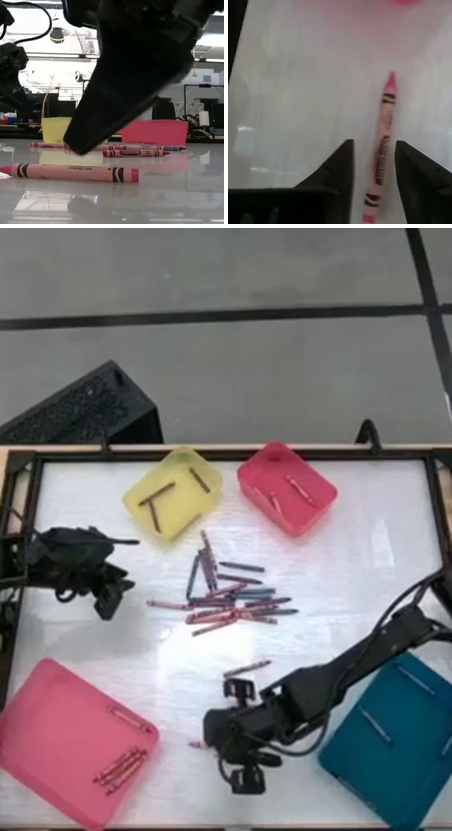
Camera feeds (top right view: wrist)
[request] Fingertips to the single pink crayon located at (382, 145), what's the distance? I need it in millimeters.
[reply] 23 mm.
